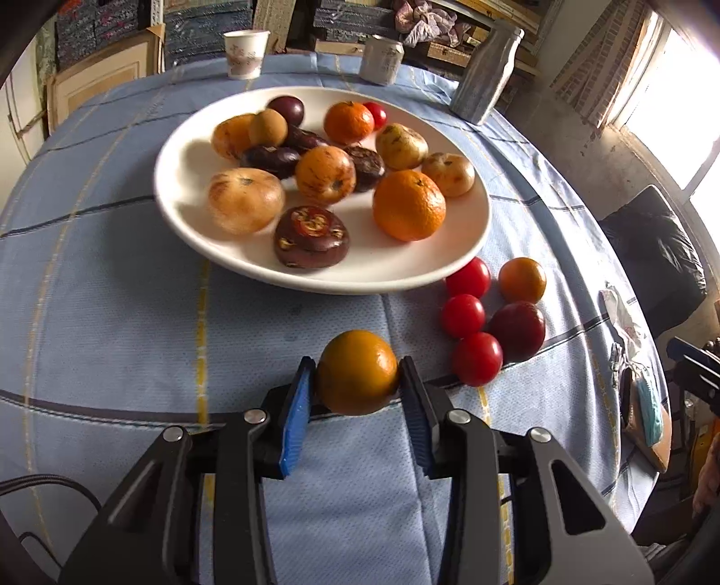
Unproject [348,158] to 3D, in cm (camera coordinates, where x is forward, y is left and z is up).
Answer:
(15.4, 0.5, 8.4)

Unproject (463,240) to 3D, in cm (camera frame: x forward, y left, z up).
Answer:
(16.9, -7.0, 3.7)

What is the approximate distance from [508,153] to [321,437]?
0.452 m

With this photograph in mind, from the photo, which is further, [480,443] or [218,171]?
[218,171]

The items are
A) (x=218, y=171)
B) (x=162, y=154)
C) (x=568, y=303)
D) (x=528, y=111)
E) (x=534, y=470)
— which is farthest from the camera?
(x=528, y=111)

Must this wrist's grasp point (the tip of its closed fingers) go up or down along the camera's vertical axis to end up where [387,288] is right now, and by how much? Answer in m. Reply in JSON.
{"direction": "up", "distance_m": 0.039}

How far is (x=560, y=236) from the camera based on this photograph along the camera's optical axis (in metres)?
0.247

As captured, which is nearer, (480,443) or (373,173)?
(480,443)

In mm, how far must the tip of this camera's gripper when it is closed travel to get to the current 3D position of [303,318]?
41

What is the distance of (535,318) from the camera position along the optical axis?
143 mm

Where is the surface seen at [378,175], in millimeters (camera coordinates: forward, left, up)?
(185, -16, 87)

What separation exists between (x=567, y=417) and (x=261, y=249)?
0.246 metres

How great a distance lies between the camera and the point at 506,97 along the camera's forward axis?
111.5 cm

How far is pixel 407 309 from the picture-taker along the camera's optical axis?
0.546 ft

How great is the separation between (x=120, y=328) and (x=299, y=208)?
12.9cm

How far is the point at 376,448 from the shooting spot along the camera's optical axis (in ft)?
0.407

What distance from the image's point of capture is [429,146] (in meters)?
0.237

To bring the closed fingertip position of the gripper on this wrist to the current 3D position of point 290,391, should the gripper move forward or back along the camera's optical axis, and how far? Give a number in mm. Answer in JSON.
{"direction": "back", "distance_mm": 36}

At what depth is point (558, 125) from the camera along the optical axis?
99.1cm

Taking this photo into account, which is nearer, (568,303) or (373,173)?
(373,173)

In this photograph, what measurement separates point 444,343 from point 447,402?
0.077 metres

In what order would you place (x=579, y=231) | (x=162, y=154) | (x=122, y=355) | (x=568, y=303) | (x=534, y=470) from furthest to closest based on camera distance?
(x=579, y=231) → (x=568, y=303) → (x=162, y=154) → (x=122, y=355) → (x=534, y=470)

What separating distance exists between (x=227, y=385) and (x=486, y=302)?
0.573 feet

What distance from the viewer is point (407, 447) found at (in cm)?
12.7

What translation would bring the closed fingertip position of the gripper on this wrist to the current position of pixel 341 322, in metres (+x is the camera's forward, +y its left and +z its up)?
(0.023, 0.008, 0.021)

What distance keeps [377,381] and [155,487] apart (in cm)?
8.8

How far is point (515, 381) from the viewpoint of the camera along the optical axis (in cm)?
15.9
